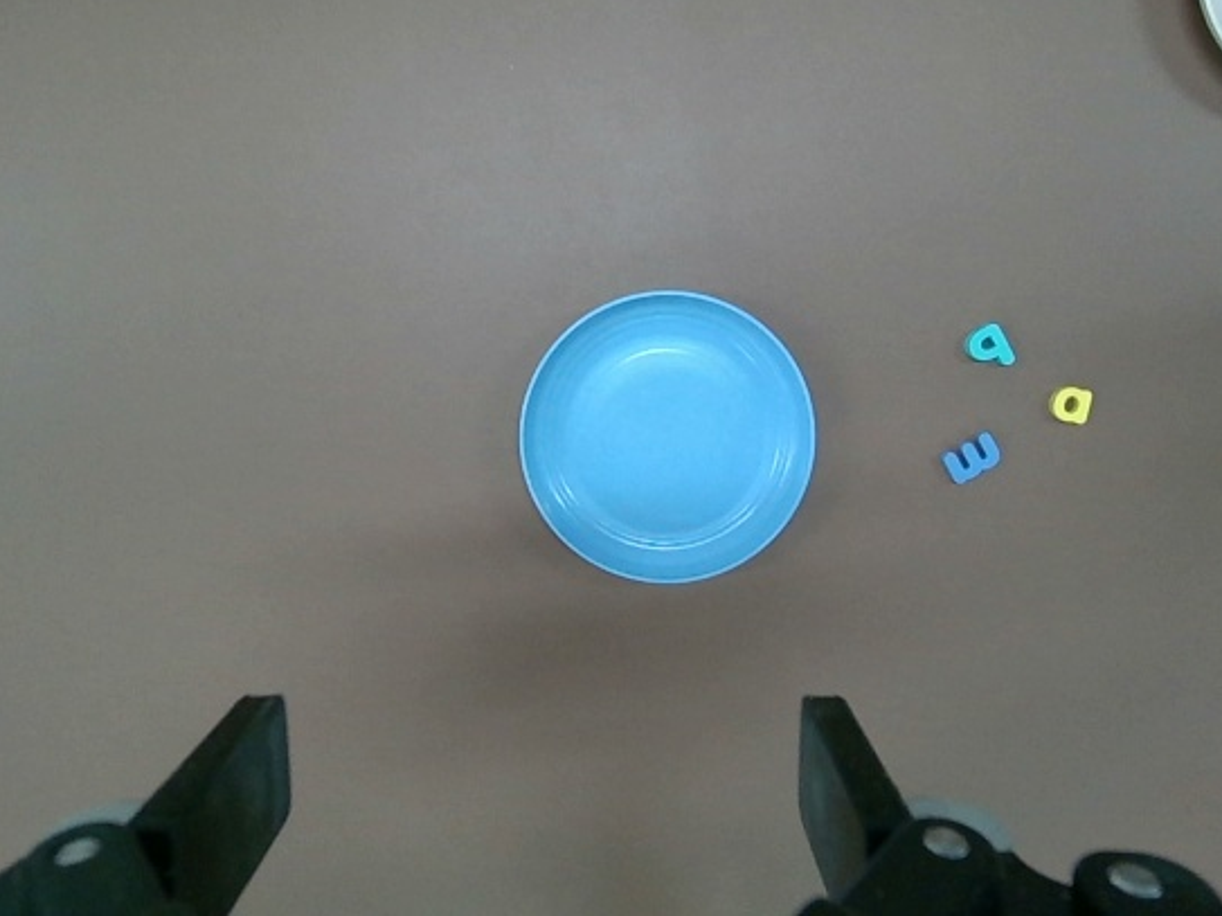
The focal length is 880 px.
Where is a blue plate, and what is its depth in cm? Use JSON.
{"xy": [667, 426], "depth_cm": 60.2}
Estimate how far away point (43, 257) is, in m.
0.600
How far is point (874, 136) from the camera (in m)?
0.588
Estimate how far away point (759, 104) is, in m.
0.587
